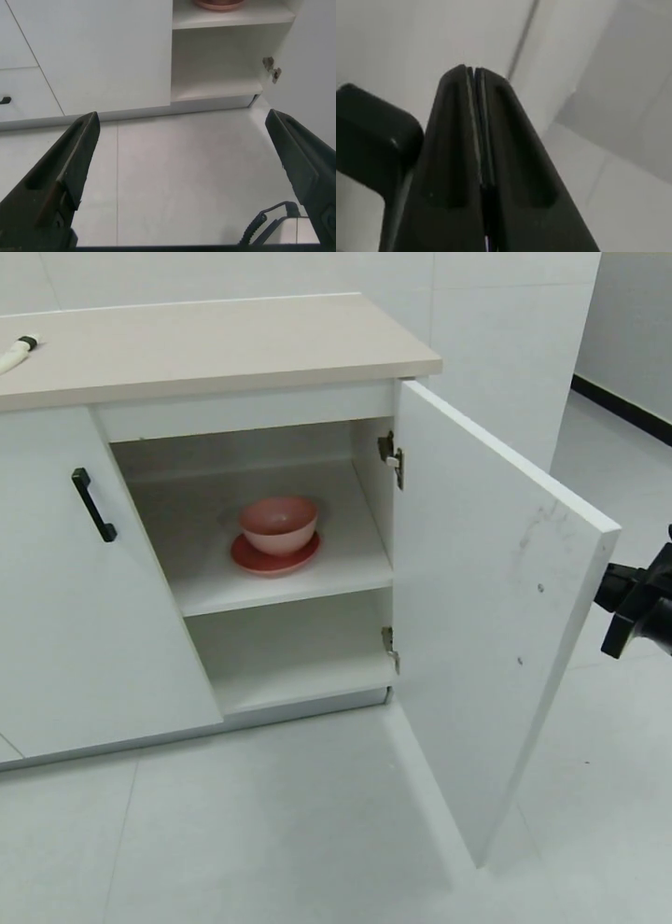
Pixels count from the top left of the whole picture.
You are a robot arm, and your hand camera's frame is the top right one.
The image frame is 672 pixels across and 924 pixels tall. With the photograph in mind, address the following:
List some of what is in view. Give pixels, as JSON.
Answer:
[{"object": "black door handle", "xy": [367, 124]}]

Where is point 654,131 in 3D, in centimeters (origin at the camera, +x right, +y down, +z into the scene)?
(34.4, 1.1, 101.7)

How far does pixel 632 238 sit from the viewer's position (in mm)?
978

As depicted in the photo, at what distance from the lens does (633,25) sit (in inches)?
36.34

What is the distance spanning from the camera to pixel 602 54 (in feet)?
3.218

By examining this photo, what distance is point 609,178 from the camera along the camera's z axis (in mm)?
1073

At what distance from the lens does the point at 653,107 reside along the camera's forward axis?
0.998 metres

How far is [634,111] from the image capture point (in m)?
1.015

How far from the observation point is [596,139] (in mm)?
1101

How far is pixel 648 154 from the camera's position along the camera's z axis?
41.40 inches
